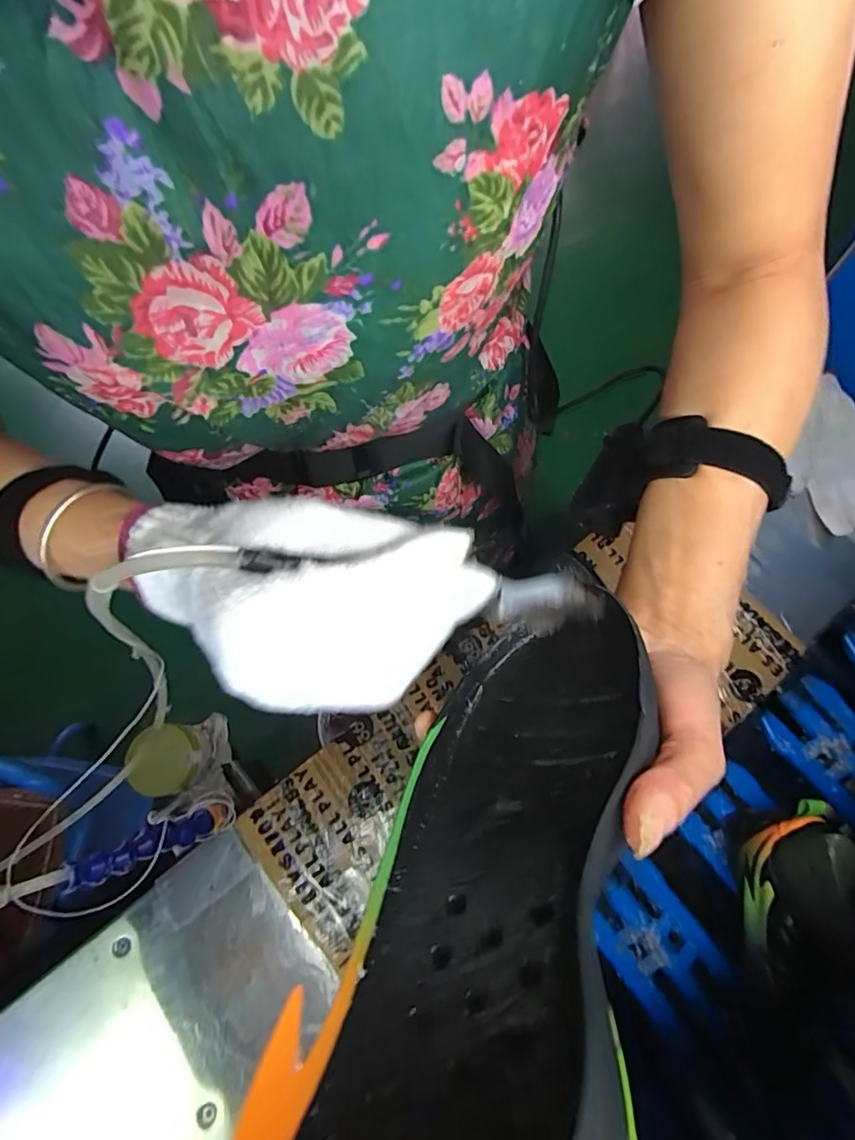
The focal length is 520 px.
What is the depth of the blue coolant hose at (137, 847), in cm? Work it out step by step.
Endpoints: (62, 883), (214, 821)
Physical span ≈ 14.3 cm
Apparent span = sqrt((214 - 62)^2 + (883 - 821)^2) = 164 px
Depth = focal length * physical span / apparent span = 520 * 14.3 / 164 = 45.3 cm
